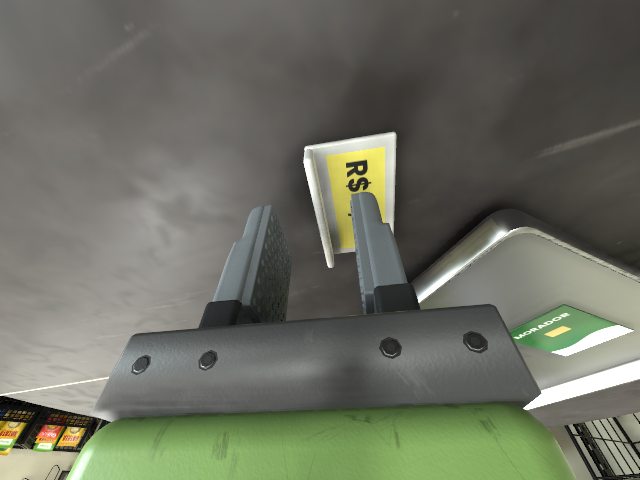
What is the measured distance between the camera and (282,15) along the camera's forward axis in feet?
0.290

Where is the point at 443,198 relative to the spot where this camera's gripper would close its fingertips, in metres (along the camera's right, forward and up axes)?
(0.065, 0.008, 0.017)

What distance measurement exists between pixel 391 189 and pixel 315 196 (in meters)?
0.039

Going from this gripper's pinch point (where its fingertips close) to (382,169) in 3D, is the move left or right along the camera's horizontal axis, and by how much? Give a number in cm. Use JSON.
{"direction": "right", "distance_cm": 3.0}

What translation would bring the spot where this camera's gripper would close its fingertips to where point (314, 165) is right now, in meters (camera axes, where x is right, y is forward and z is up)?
(-0.001, -0.017, 0.027)

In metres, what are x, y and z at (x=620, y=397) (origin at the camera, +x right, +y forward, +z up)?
(0.412, 0.368, -0.216)

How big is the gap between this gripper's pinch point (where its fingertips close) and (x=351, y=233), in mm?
28

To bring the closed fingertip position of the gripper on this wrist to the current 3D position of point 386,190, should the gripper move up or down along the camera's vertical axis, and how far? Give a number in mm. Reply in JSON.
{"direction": "up", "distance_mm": 19}

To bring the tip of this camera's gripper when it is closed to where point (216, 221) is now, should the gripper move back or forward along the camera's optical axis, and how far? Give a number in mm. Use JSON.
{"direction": "forward", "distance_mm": 19}

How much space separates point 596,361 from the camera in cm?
25.6

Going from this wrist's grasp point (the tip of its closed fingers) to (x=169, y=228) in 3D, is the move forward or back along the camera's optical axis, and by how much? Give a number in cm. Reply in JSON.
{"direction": "forward", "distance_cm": 2.2}

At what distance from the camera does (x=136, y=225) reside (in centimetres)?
15.2

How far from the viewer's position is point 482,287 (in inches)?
6.85

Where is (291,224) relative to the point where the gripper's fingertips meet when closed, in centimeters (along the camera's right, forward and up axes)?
(-1.5, 2.0, 0.4)

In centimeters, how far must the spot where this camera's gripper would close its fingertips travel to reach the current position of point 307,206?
1.8

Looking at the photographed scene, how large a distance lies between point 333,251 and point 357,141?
0.069m

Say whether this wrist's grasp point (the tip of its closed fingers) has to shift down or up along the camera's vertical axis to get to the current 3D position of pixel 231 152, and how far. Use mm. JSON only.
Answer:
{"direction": "up", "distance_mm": 35}

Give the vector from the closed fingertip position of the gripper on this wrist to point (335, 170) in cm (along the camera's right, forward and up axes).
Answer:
(0.8, -0.7, 2.7)

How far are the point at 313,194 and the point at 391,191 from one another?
1.58 inches

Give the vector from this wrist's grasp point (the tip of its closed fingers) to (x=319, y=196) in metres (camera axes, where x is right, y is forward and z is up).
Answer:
(0.001, -0.009, 0.015)
